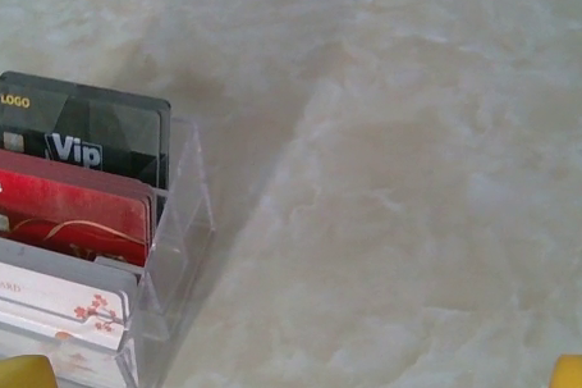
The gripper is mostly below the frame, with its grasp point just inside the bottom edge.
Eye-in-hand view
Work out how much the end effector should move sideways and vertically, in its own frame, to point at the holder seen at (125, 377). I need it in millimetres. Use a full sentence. In gripper coordinates, pointing the fingers straight at the holder seen at (125, 377) calls for a shift of 75 mm to the left and 92 mm down.
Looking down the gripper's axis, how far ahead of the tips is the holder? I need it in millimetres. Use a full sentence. The forward distance from the fingertips along the gripper's pointing direction to the holder is 90 mm.
